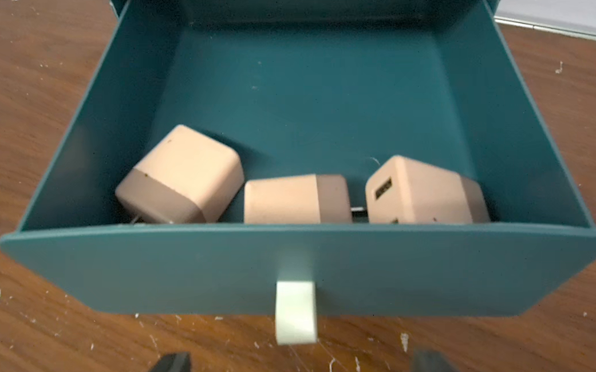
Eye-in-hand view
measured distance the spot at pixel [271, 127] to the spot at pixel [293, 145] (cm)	1.7
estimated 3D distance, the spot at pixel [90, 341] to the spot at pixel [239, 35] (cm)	20.5
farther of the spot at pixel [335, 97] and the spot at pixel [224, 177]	spot at pixel [335, 97]
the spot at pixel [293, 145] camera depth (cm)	20.6
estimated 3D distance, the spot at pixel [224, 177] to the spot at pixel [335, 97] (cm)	8.1
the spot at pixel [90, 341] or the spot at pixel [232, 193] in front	spot at pixel [232, 193]
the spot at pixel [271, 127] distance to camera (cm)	21.0
